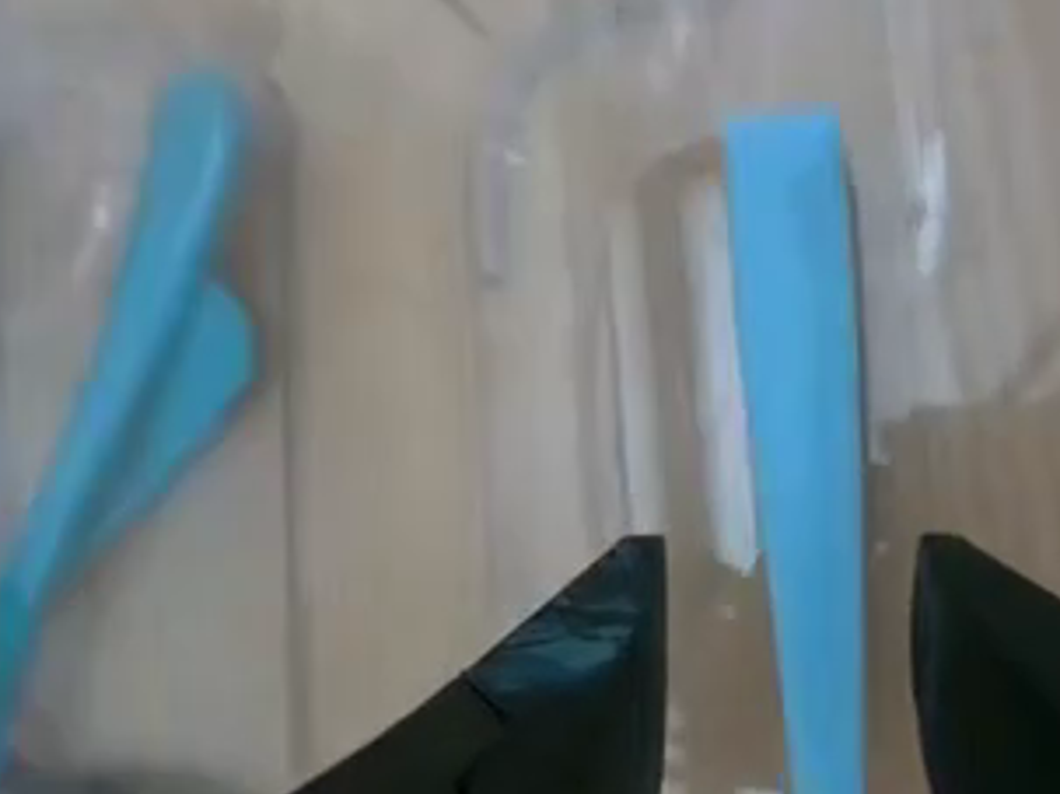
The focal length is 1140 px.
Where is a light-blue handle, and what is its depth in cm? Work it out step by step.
Position in the image: (785, 148)
Endpoints: (754, 468), (863, 461)
Size in the image = sqrt((863 - 754)^2 + (468 - 461)^2) = 109 px
Real size ≈ 1.4 cm
Depth = focal length * real size / size in the image = 1140 * 1.4 / 109 = 14.6 cm
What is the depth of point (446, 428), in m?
0.165
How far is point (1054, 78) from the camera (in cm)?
14.9
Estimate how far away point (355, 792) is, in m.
0.061
